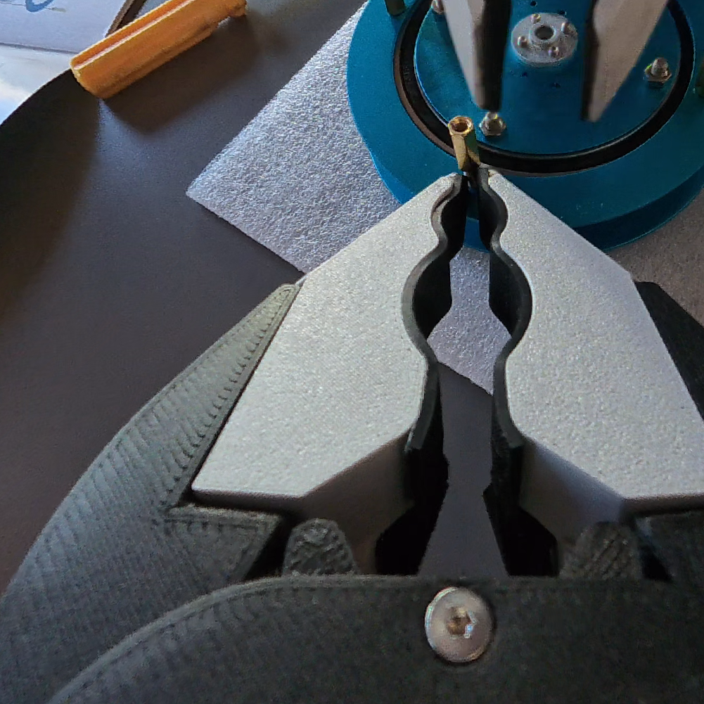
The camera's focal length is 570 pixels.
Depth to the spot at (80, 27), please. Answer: I'd say 0.245 m.
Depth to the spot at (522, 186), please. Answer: I'd say 0.139 m.
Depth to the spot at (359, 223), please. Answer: I'd say 0.180 m.
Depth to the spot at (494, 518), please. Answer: I'd say 0.148 m.
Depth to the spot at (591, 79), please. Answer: I'd say 0.113 m.
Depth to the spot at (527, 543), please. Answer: I'd say 0.144 m.
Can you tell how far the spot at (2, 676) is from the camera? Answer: Approximately 0.066 m.
